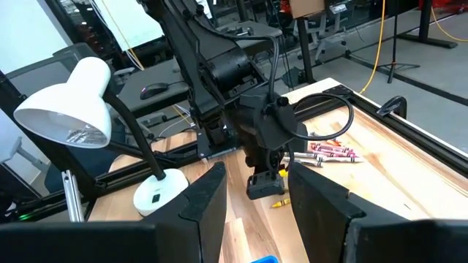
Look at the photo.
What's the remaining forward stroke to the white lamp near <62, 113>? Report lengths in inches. 8.4 inches.
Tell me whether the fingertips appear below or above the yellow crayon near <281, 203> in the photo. Above.
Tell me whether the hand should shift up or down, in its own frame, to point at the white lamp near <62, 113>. Down.
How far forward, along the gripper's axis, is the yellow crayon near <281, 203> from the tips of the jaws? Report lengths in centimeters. 26.3 centimeters.
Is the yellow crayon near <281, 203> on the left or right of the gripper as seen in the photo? Right.
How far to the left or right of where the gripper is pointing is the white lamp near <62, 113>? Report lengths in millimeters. Left by 254 millimeters.
